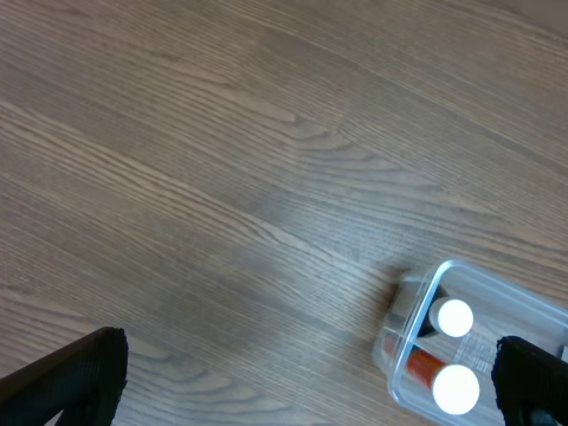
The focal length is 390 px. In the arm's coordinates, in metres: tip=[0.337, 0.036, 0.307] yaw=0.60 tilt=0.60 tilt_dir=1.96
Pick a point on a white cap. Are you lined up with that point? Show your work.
White cap: at (456, 389)
Spot straight below the gripper: (264, 285)
Error right in the image ≈ 0.134 m
Error up in the image ≈ -0.068 m
Image right, in the arm's axes = (cos(yaw), sin(yaw)) = (cos(0.60), sin(0.60)) = (0.825, 0.565)
Image up, in the arm's axes = (-sin(yaw), cos(yaw)) = (-0.565, 0.825)
Move = error right × image right + error up × image up = 0.134 × (0.825, 0.565) + (-0.068) × (-0.565, 0.825) = (0.149, 0.020) m
New position = tip + move = (0.337, 0.036) + (0.149, 0.020) = (0.486, 0.056) m
Length of the move = √(0.149² + 0.020²) = 0.150 m
Lined up (within 0.02 m)? 0.150 ≥ 0.02, so no
